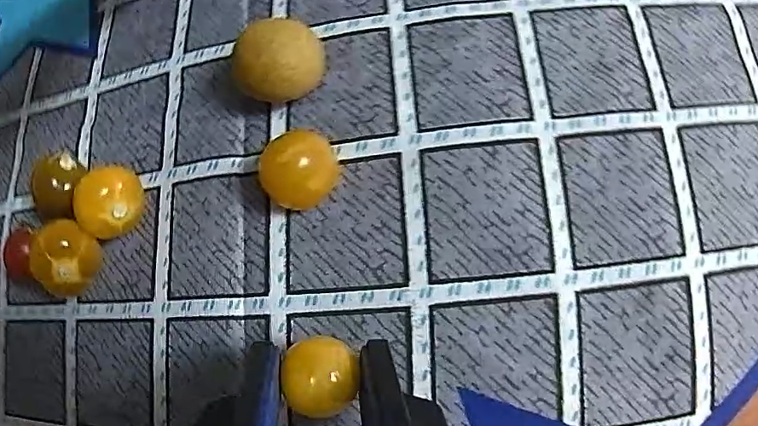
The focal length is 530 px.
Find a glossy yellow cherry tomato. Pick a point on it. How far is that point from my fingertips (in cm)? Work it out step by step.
Where the fingertips would meet: pixel (321, 370), depth ~ 12.9 cm
Glossy yellow cherry tomato: pixel (319, 376), depth ~ 11.3 cm
Forward = object depth - fingertip depth = 11.3 - 12.9 = -1.6 cm
Right of the fingertips ~ -0.1 cm
Down from the fingertips ~ -0.3 cm
Straight-line distance = sqrt(forward**2 + right**2 + down**2) = sqrt((-1.6)**2 + (-0.1)**2 + (-0.3)**2) = 1.6 cm
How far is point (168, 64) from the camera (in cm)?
17.8
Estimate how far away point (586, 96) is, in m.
0.136
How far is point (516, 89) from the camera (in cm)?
14.2
